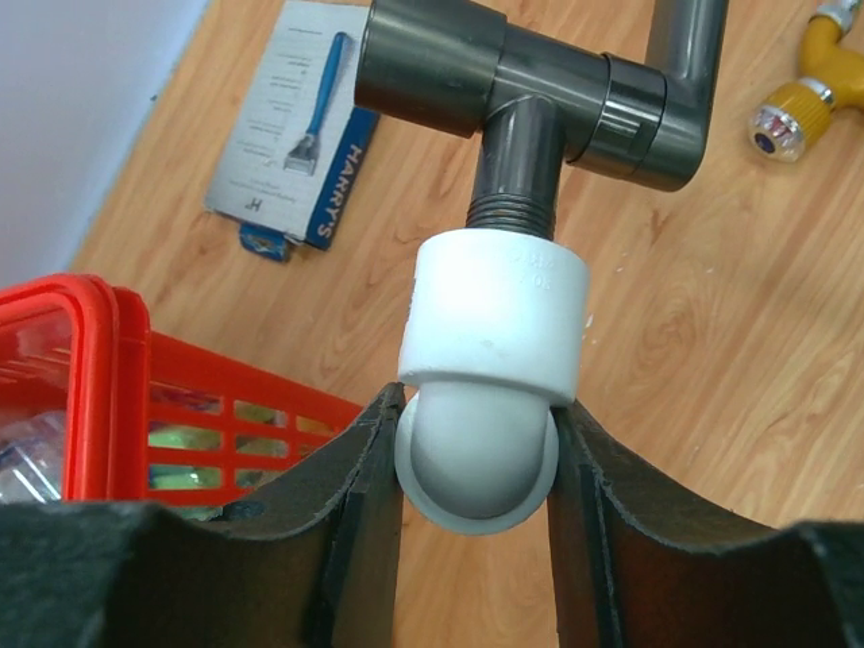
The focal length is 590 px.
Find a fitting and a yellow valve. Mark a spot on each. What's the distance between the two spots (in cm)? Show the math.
Fitting: pixel (496, 324), depth ≈ 10.7 cm
Yellow valve: pixel (845, 81), depth ≈ 31.9 cm
Gap across the image ≈ 24.0 cm
Depth gap = 31.9 - 10.7 = 21.2 cm
Distance = √(gap across the image² + depth gap²) = √(24.0² + 21.2²) = 32.0 cm
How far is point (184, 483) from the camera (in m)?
0.24
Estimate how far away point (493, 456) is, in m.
0.11
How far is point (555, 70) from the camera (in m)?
0.13
